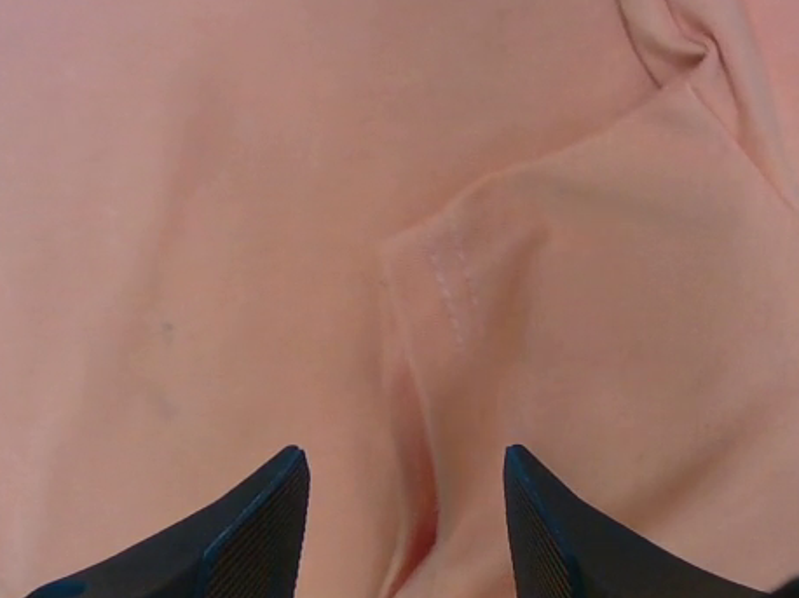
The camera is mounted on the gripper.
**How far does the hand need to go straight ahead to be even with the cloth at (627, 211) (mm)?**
45

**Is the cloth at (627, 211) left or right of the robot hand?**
right

